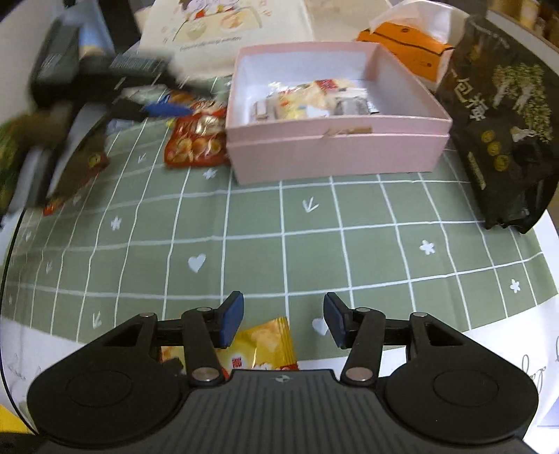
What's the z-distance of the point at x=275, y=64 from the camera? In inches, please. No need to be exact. The z-distance from the camera to the point at x=275, y=64 is 12 inches.
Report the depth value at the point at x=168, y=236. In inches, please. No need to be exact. Relative to the camera, the point at x=168, y=236 sits at a depth of 8 inches.
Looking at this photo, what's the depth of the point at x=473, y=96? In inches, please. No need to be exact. The photo places the point at x=473, y=96 at a depth of 8 inches.
